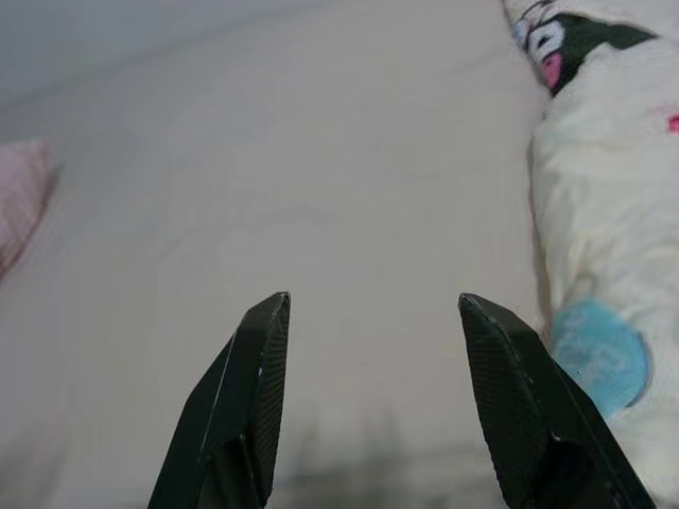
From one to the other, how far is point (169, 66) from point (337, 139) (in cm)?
49.7

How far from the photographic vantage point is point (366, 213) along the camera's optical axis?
0.466 metres

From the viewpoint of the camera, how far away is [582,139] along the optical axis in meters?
0.399

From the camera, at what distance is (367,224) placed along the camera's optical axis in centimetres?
45.6

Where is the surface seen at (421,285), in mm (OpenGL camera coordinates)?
(70, -34, -396)

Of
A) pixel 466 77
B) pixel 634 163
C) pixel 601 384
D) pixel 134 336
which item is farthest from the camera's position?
pixel 466 77

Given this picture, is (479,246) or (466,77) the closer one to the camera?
(479,246)

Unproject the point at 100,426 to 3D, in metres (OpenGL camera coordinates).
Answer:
(-0.222, -0.160, -0.382)

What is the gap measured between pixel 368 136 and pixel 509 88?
0.189 metres

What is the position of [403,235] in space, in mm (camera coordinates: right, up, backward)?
(59, 14, -436)

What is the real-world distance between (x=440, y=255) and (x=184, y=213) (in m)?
0.326

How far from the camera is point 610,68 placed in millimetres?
450

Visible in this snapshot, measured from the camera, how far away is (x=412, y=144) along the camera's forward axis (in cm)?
52.1

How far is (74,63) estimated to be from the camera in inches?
35.87

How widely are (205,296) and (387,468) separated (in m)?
0.246

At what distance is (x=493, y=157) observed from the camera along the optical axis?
0.474 metres

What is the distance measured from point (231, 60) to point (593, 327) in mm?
758

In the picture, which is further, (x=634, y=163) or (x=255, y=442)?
(x=634, y=163)

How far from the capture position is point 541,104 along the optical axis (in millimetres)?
512

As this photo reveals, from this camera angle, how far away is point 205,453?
64mm

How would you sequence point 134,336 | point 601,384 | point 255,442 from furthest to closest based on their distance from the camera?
point 134,336, point 601,384, point 255,442

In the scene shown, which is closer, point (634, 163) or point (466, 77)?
point (634, 163)

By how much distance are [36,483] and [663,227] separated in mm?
552
